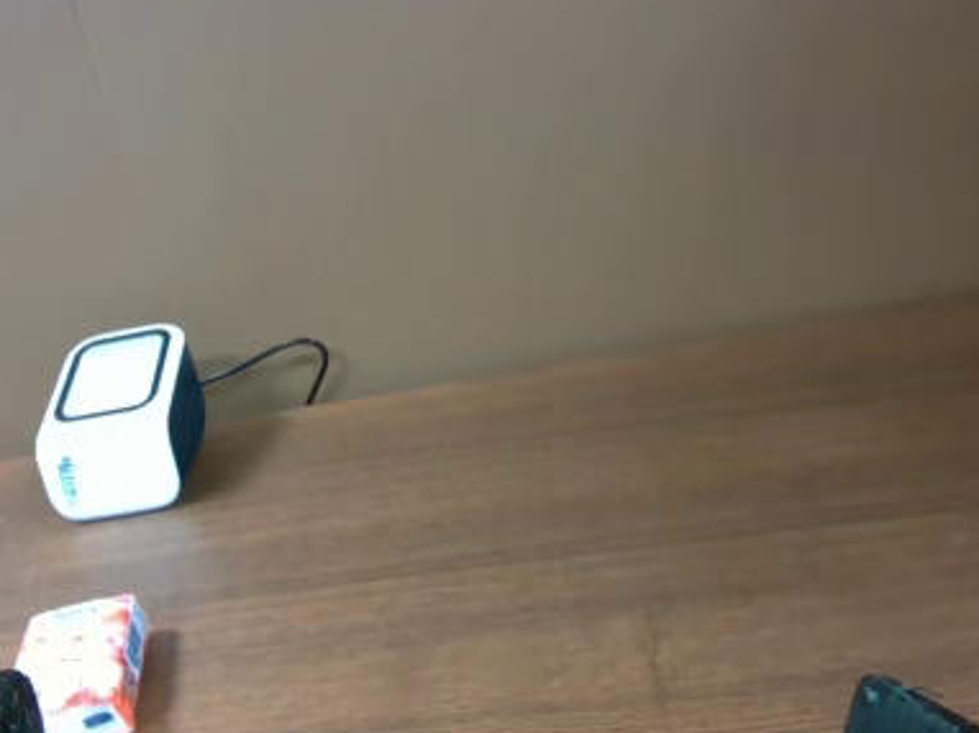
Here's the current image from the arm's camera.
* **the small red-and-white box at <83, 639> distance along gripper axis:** 0.228m
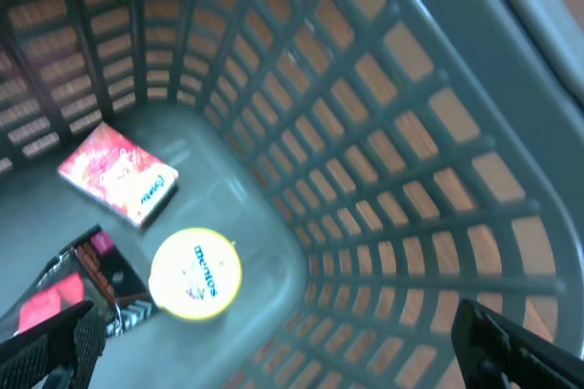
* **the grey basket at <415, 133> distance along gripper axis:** 0.099m
